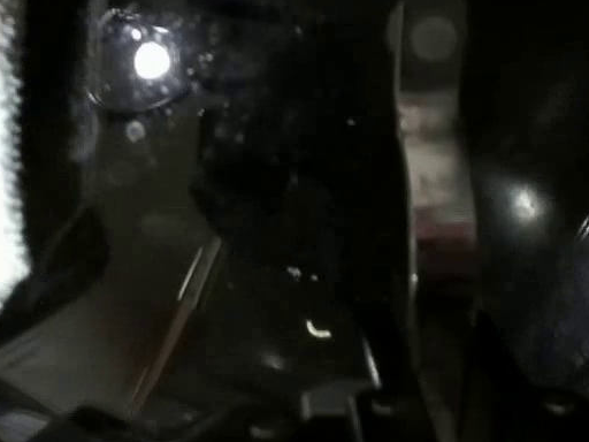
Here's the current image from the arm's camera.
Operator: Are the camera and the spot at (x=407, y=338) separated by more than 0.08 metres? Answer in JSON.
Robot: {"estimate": true}
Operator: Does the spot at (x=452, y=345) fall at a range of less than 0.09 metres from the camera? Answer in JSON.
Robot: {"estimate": false}
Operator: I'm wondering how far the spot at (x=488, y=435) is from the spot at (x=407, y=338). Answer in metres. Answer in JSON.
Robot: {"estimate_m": 0.024}
